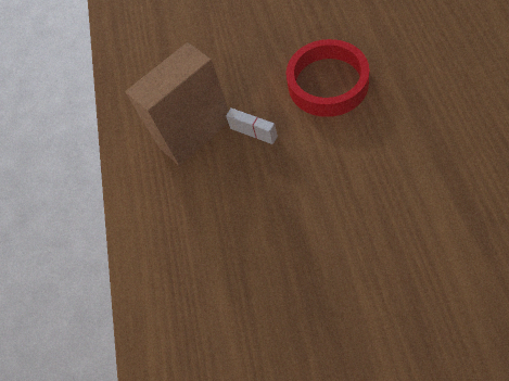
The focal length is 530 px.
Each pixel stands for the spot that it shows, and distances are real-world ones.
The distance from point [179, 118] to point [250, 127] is 0.079 meters.
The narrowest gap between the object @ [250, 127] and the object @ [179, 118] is 0.004 meters.
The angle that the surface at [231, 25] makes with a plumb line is 90°.
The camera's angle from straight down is 29°.
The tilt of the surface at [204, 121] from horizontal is 90°.
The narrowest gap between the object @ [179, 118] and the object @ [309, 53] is 0.073 meters.
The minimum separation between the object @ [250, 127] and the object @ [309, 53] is 0.044 meters.
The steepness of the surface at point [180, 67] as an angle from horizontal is 0°.
